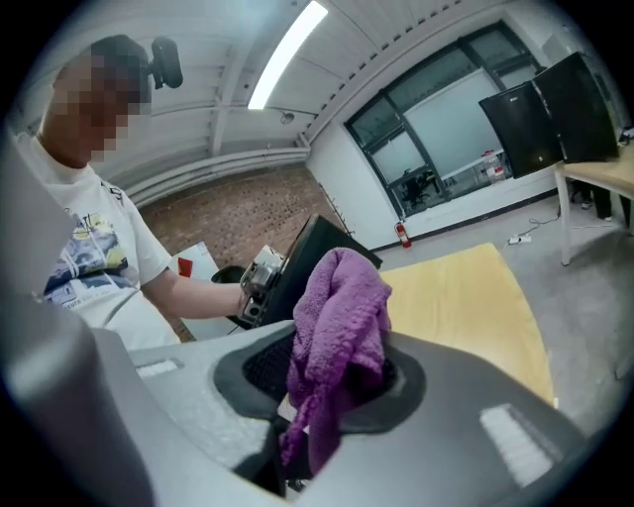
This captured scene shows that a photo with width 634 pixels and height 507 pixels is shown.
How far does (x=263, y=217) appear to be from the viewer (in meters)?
2.12

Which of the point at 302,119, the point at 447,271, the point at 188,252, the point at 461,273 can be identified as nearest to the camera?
the point at 461,273

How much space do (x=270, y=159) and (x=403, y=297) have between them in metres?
2.60

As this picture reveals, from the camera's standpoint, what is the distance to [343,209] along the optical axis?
9.625 feet

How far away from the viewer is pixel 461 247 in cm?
143.4

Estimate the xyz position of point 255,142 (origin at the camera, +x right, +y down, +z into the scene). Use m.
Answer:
(-1.086, -1.754, 1.993)

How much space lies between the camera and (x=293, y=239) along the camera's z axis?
7.763 feet

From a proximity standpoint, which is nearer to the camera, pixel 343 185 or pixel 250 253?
pixel 250 253

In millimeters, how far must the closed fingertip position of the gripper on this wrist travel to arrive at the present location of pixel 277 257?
232

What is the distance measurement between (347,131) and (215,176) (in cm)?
228.6

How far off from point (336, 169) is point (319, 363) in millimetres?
3020

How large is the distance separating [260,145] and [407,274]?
2759 mm

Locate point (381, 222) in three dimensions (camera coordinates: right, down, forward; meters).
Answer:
(1.060, -0.519, 2.579)

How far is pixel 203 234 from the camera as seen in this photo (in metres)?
1.58

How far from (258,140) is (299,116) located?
78.7cm

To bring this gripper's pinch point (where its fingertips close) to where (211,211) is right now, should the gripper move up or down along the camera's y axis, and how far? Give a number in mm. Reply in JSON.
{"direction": "up", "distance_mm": 576}

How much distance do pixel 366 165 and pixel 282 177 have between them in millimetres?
1458

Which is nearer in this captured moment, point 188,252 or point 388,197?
point 188,252

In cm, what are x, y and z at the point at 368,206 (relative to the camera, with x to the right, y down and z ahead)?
(81.6, -80.8, 260.0)

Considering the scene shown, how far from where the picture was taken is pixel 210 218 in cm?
166.6

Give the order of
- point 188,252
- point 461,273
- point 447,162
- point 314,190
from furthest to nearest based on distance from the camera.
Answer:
point 314,190, point 447,162, point 188,252, point 461,273

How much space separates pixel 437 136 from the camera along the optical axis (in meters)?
1.57

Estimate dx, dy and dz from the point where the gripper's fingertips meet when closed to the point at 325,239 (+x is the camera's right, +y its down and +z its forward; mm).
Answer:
(10, -66, 48)

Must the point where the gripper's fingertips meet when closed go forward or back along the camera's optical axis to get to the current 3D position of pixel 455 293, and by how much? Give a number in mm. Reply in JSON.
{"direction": "forward", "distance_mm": 199}

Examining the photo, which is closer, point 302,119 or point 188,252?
point 188,252

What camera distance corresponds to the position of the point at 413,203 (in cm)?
231.2

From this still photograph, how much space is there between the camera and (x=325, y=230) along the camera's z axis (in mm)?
156
